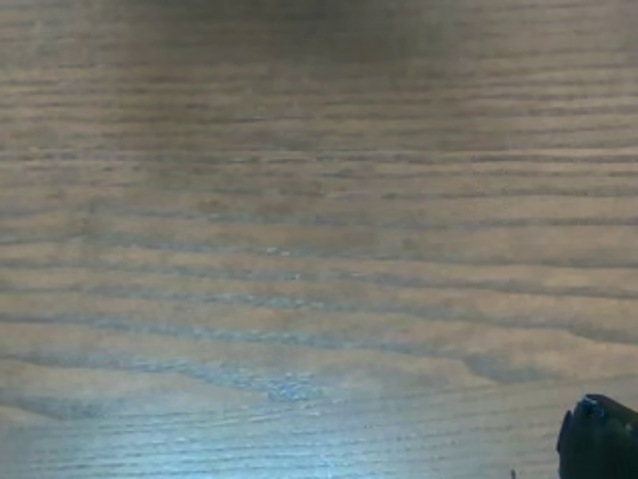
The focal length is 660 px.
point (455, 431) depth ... 27 centimetres
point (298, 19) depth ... 26 centimetres
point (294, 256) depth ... 26 centimetres
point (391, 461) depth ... 26 centimetres
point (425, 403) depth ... 27 centimetres
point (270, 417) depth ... 26 centimetres
